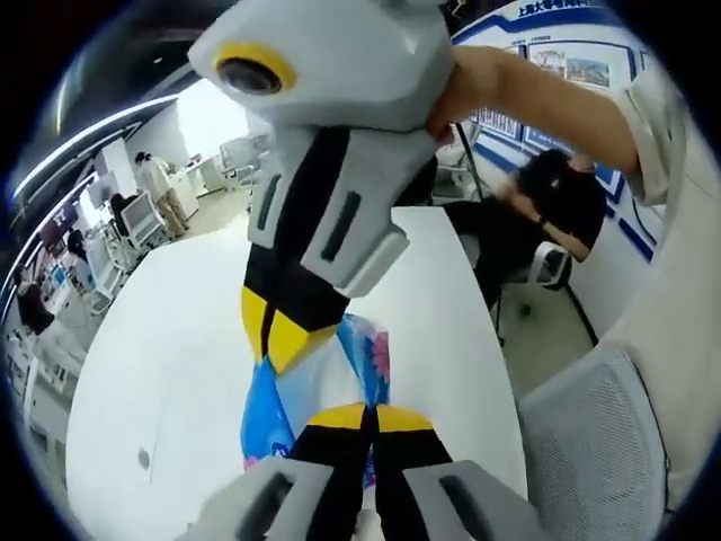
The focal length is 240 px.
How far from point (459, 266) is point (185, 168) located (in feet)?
14.712

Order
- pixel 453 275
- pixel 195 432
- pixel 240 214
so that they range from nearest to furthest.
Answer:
pixel 195 432 < pixel 453 275 < pixel 240 214

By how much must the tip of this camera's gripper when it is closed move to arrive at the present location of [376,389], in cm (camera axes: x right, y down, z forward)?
(0.5, 0.3, 0.1)

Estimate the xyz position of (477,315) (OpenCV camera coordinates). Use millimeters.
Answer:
(174, 35, 365)

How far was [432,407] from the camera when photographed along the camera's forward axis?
27.2 cm

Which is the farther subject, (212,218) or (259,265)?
(212,218)

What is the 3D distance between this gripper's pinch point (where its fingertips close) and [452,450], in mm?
200

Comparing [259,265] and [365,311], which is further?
[365,311]

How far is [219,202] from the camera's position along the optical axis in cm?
299.3

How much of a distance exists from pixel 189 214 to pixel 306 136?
12.573ft

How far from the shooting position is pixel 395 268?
453 millimetres

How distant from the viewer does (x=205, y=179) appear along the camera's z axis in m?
3.012

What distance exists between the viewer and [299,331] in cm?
9.5

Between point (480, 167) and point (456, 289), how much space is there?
111.57 inches

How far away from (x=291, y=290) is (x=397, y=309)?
0.301 m

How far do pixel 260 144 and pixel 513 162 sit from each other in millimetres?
3367

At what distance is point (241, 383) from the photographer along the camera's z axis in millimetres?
306

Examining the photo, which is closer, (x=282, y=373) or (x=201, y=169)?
(x=282, y=373)

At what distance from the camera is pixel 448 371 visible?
30.4cm

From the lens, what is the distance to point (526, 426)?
9.08 inches

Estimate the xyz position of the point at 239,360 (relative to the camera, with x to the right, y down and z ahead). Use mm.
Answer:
(-216, 108, 335)

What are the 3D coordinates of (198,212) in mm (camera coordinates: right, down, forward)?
(-2735, -1291, 2863)

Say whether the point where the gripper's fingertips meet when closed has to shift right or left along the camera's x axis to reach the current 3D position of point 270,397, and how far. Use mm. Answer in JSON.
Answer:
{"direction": "left", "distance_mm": 50}

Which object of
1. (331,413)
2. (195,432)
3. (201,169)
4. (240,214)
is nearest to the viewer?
(331,413)

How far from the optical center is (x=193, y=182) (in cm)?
273.8

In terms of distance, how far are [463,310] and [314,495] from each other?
0.371m

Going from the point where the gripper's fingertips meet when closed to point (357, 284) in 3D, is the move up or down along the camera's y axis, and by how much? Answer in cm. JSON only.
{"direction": "up", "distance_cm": 5.4}
